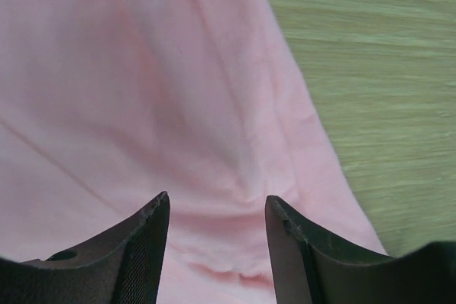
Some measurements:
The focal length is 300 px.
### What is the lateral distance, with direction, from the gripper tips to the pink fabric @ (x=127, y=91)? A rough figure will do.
Left by 5 centimeters.

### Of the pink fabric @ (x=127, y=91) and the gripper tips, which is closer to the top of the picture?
The pink fabric @ (x=127, y=91).

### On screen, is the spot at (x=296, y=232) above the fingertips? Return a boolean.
False.

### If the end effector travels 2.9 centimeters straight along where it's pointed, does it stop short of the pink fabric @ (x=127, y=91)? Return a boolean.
True

